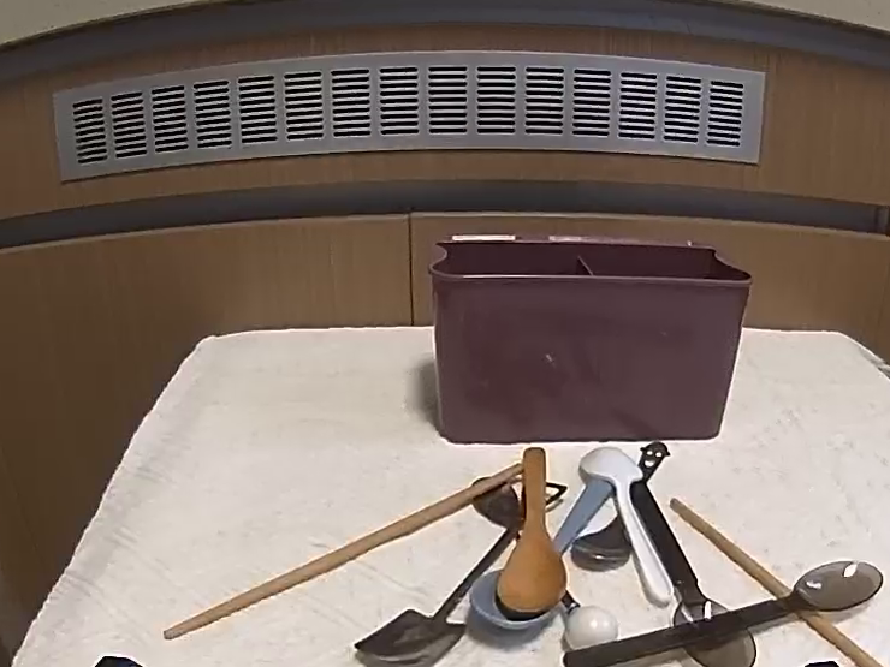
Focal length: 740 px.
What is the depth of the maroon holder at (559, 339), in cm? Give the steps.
Physical span ~ 17.9 cm
Edges: (435, 341), (738, 337)
Span in pixels = sqrt((738 - 435)**2 + (341 - 337)**2) = 303 px
Depth = focal length * physical span / span in pixels = 740 * 17.9 / 303 = 43.7 cm
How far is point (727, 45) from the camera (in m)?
0.508
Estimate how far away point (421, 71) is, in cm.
52.0
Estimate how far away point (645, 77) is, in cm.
52.3
